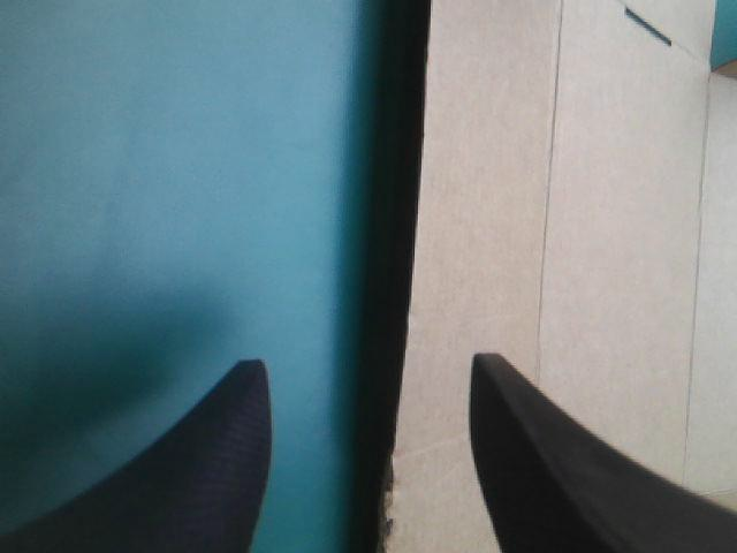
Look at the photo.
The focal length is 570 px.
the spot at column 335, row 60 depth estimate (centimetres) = 16.9
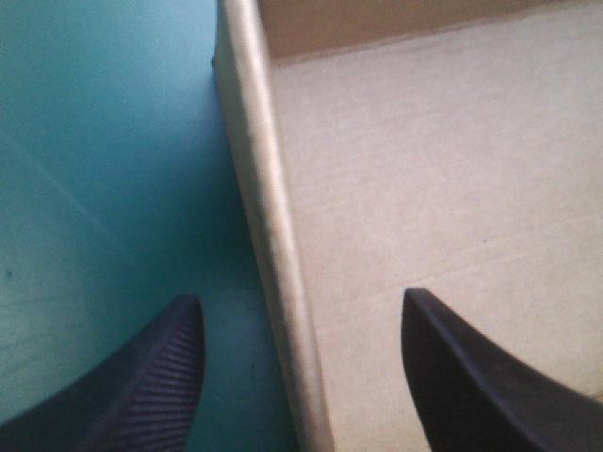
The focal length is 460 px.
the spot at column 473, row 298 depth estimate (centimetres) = 20.5
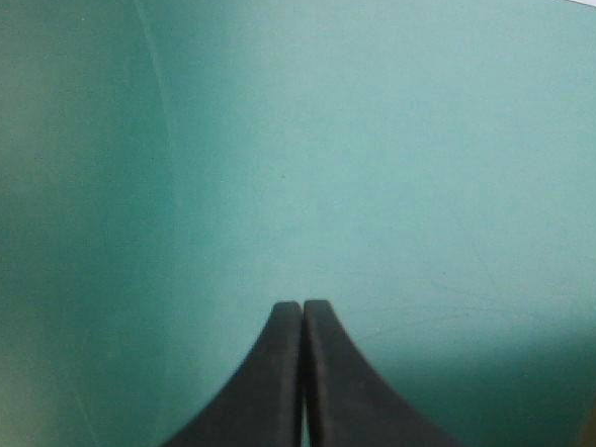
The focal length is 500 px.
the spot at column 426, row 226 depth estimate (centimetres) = 38.1
